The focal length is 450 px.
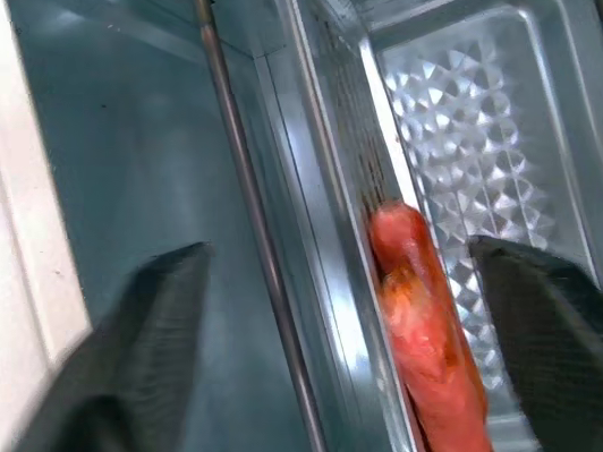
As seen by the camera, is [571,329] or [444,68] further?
[444,68]

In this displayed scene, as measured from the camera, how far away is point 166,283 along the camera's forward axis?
3.09 inches

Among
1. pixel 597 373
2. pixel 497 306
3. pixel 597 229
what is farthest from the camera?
pixel 597 229

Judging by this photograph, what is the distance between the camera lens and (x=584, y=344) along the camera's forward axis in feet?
0.213

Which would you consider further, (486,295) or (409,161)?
(409,161)

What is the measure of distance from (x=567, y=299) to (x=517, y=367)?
0.022m

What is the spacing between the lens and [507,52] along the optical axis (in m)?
0.260

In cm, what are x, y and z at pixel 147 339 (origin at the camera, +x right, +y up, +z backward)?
(-2.3, -1.7, -6.7)

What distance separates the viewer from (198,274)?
0.293ft

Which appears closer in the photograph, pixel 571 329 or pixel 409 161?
pixel 571 329

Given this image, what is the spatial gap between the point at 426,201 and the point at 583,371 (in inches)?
9.16

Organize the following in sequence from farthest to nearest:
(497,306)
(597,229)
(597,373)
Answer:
(597,229)
(497,306)
(597,373)

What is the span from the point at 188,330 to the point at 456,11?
0.838ft

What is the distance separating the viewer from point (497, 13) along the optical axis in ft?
0.843

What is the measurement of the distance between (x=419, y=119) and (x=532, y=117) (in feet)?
0.212

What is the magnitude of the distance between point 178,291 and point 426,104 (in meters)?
0.241

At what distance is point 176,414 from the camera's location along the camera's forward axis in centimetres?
7.4

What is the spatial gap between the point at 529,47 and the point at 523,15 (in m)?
0.018

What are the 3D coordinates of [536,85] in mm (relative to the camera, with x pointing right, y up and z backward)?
(137, 82, -260)

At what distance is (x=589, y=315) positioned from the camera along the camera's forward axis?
0.220 feet

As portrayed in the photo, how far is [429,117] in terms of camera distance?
0.925 feet

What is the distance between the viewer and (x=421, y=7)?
0.259 meters

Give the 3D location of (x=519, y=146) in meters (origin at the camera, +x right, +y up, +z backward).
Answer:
(0.132, 0.048, -0.270)
